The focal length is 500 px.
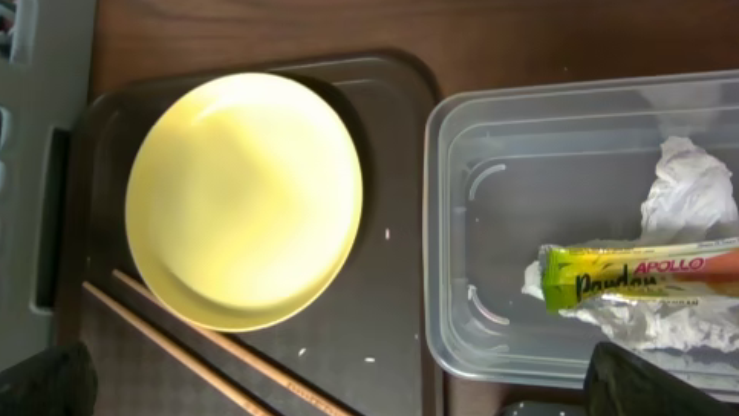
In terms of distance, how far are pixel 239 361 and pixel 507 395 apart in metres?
0.18

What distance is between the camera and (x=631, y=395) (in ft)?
0.28

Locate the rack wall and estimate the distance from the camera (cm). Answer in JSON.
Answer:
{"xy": [17, 129], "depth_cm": 35.5}

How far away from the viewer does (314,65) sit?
370 millimetres

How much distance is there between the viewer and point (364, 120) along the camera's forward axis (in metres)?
0.36

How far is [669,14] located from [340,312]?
0.29m

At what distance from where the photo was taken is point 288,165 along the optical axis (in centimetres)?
36.3

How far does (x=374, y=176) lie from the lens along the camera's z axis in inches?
13.78

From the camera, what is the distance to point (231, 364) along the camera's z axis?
0.35 m

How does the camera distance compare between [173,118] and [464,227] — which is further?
[173,118]

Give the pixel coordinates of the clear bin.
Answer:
(491, 236)

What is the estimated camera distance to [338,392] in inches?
13.12

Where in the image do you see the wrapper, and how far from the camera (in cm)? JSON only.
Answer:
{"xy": [683, 274], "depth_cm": 26.7}

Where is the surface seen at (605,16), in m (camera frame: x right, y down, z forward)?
(0.153, -0.126, 0.333)

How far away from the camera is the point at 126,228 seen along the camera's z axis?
14.39 inches

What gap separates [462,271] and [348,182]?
3.84 inches

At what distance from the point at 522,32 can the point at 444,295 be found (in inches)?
7.30

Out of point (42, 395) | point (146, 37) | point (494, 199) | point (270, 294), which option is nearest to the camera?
point (42, 395)

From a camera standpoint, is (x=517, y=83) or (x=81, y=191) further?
(x=81, y=191)

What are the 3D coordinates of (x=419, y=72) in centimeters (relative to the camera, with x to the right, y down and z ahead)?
(3.5, -9.6, 35.5)
